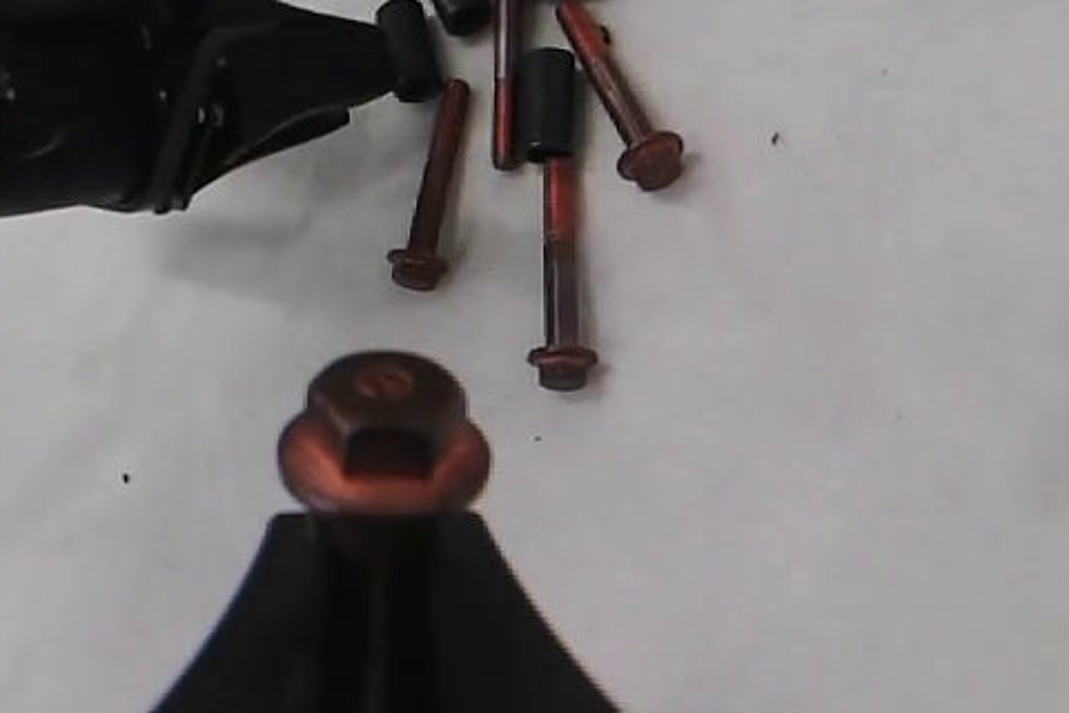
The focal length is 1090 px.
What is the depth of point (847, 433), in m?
0.288
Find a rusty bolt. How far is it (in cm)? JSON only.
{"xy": [386, 444], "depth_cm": 9.5}
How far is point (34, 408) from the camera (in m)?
0.441
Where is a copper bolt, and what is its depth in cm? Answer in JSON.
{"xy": [564, 362], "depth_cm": 31.8}
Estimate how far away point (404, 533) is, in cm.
9.7
